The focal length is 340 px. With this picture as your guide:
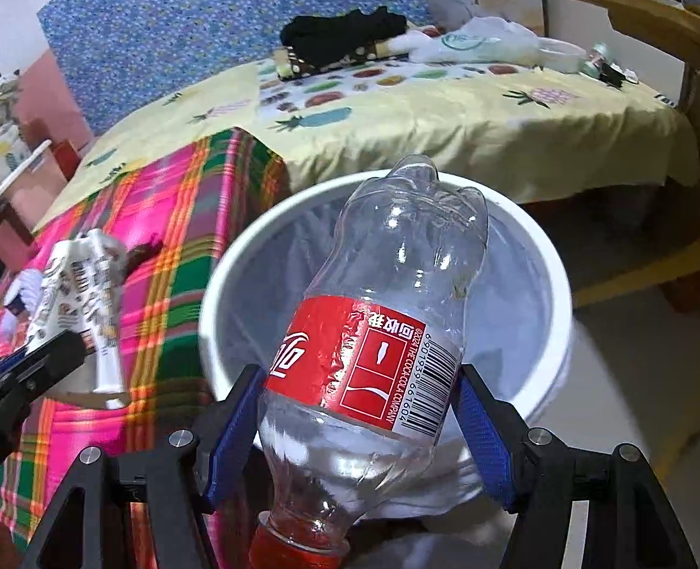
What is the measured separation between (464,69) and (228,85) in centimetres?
81.7

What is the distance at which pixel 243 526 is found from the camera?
0.15 meters

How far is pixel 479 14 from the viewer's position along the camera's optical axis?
0.75 meters

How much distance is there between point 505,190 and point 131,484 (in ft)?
2.15

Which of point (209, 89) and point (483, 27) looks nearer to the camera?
point (483, 27)

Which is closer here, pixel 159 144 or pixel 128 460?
pixel 128 460

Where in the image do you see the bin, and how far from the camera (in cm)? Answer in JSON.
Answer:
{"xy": [543, 252], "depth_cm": 18.8}

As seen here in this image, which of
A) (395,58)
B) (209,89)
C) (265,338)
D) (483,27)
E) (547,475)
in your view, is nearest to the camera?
(547,475)

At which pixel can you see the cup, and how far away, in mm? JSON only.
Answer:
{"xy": [81, 285], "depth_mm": 119}

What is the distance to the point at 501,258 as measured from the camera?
239mm

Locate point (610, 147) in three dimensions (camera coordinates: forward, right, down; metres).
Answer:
(0.480, 0.527, -0.281)

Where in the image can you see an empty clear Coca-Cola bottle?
[379, 318]

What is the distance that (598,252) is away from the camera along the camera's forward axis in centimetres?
76.1

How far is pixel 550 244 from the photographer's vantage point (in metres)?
0.19

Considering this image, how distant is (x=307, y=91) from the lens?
2.444 ft

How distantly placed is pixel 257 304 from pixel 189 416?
110mm

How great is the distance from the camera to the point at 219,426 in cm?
8.0

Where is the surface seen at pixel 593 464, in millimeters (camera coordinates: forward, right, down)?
(60, 63, 47)

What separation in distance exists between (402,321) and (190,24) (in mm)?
1493

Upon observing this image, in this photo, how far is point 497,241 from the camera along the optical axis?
9.43 inches
